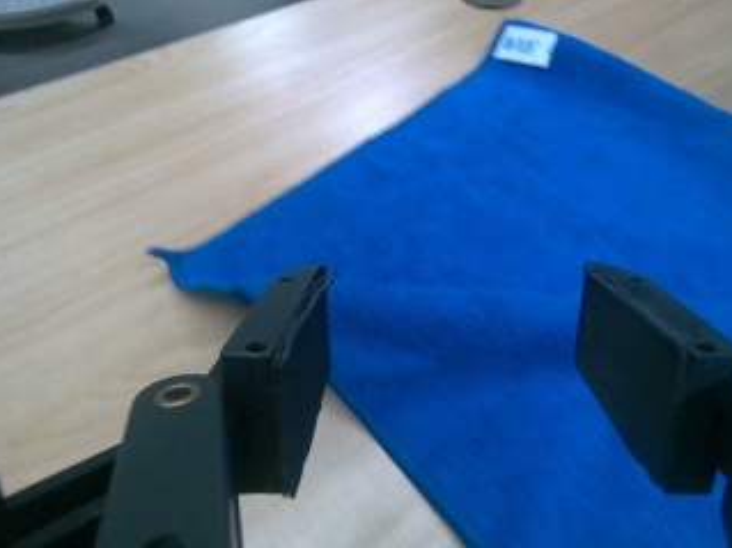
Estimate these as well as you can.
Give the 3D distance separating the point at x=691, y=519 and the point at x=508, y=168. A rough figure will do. Roughly 17 centimetres.
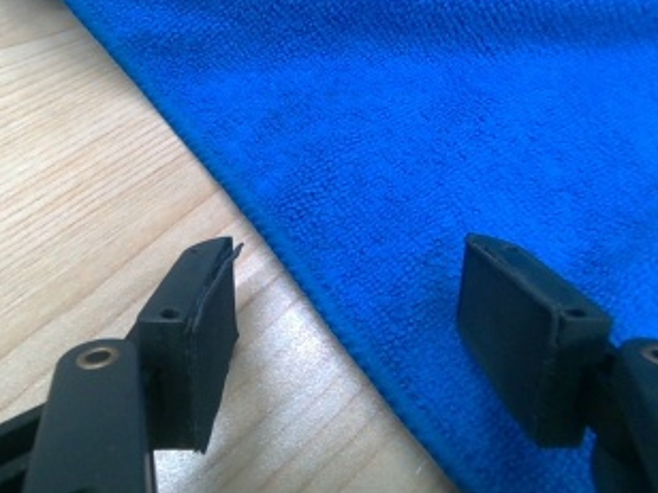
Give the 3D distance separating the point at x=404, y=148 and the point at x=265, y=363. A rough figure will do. Roughly 6 centimetres.
